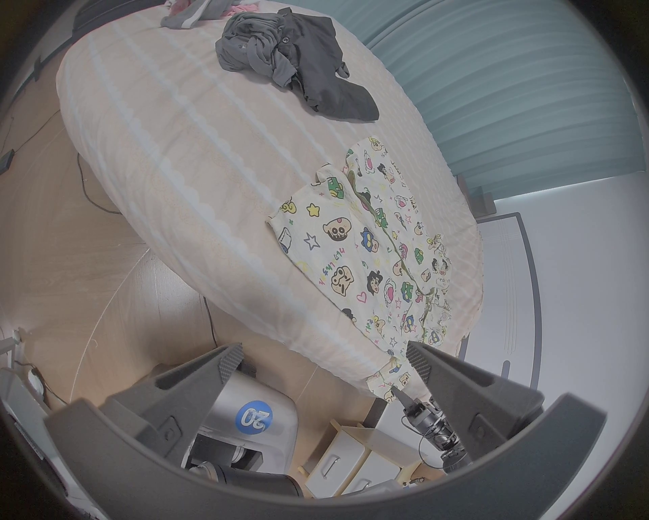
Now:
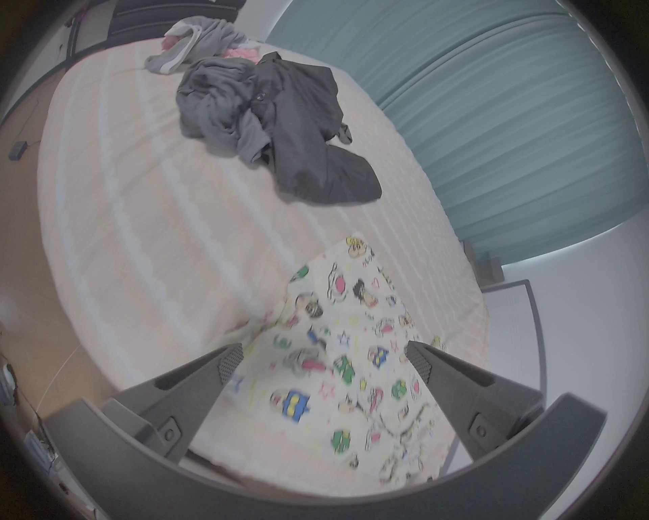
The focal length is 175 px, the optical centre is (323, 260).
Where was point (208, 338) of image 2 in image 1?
[276, 192]
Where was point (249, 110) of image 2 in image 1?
[277, 50]
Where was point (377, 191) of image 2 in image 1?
[376, 113]
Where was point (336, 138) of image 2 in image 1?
[337, 72]
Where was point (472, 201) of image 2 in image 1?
[463, 137]
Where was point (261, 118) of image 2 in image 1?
[286, 55]
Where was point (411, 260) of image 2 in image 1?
[408, 172]
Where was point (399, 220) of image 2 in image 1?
[394, 140]
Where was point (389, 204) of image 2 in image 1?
[385, 126]
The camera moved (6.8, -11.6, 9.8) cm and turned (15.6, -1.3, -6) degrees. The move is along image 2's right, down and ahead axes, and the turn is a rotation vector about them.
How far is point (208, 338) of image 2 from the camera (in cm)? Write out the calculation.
Match in image 1: (276, 192)
Lens distortion: too large to triangulate
Depth ≈ 15.4 cm
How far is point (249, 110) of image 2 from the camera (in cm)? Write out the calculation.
Match in image 1: (277, 50)
Lens distortion: too large to triangulate
Depth ≈ 19.7 cm
